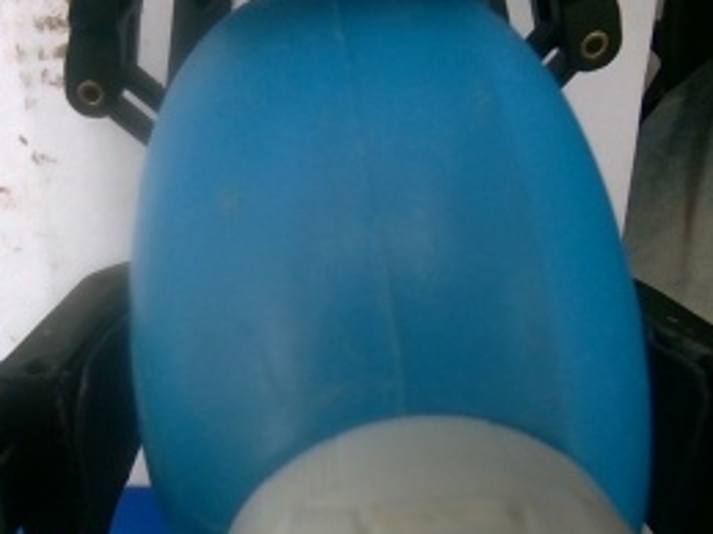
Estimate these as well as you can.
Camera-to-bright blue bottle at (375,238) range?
Around 6.5 centimeters.

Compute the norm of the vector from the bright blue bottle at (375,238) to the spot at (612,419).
Around 3.3 centimeters.

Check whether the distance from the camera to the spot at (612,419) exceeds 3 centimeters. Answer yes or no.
Yes.

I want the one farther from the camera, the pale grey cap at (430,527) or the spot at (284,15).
The spot at (284,15).

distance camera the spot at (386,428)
Around 6.2 centimeters.

